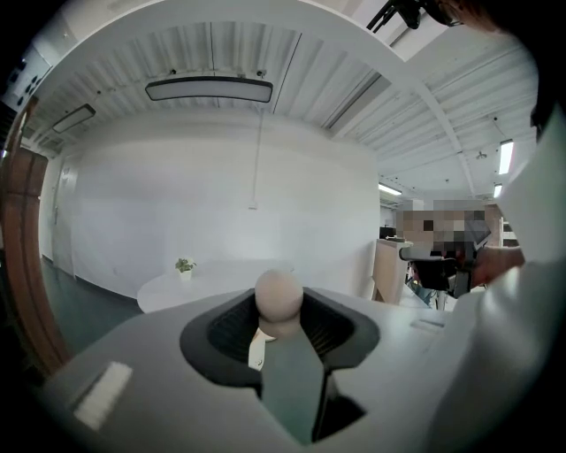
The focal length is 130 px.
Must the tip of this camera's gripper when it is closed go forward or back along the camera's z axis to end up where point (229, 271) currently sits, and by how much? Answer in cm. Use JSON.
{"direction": "forward", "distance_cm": 84.6}

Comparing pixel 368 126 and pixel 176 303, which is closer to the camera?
pixel 176 303

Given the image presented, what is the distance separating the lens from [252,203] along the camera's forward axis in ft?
4.616

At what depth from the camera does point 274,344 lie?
3.171ft

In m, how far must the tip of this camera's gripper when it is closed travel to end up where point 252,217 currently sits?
1.334

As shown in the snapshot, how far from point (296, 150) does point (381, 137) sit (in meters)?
1.516

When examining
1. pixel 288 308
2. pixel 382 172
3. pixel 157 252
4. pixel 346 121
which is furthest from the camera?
pixel 382 172

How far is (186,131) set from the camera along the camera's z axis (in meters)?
1.223

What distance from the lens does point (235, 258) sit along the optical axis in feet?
4.402

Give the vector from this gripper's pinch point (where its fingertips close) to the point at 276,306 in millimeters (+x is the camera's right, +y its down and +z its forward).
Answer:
(-11, 6, -24)

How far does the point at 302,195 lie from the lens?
1.559m

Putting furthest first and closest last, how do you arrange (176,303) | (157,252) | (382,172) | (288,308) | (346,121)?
(382,172) → (346,121) → (157,252) → (176,303) → (288,308)

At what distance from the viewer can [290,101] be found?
4.293ft

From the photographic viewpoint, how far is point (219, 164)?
1331 mm

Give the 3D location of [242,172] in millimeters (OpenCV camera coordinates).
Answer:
(-417, -575, 1393)

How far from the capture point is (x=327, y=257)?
1616 mm

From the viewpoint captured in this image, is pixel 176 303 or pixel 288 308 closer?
pixel 288 308

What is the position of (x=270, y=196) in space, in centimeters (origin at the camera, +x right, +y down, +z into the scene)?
(-11.5, -30.1, 145.9)

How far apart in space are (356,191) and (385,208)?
5.191 meters

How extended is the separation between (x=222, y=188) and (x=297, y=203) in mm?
854

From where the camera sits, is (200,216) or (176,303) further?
(200,216)

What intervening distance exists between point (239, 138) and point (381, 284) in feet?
7.991

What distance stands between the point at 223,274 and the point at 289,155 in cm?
147.9

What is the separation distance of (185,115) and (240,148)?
3.109 feet

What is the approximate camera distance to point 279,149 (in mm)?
1511

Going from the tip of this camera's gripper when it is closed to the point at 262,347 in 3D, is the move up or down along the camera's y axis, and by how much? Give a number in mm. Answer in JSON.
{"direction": "down", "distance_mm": 495}

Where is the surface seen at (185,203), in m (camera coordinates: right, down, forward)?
(-1.004, -0.221, 1.227)
